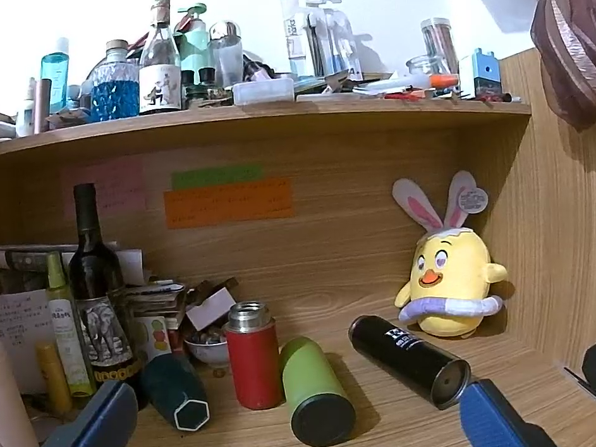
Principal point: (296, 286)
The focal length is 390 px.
Input: Please state where the wine bottle is relative to the camera as three numbers (x, y, z) in cm, using axes x right, y up, z forward.
Output: -24.1, -2.5, 42.1
Input: Could you estimate the x, y, z coordinates of the yellow plush chick relative to the camera? I'd like them in cm, and the axes are x right, y up, z forward.
Output: 23.3, -3.2, 56.3
